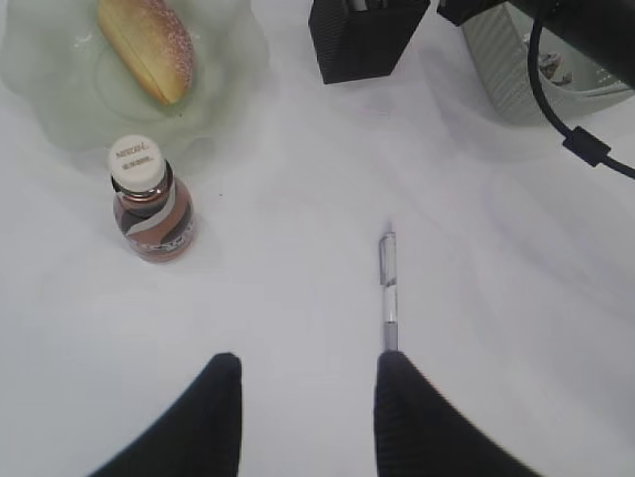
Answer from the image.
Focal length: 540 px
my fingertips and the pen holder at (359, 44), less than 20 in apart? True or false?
True.

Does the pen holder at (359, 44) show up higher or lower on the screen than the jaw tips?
The pen holder at (359, 44) is higher in the image.

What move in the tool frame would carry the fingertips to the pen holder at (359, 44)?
It's 4.8 cm to the right, 6.6 cm up and 41.6 cm forward in the gripper's frame.

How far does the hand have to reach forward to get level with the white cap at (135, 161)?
Around 22.0 cm to go.

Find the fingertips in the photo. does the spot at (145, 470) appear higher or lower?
In the photo, the spot at (145, 470) appears lower than the fingertips.

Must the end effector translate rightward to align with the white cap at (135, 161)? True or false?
False.

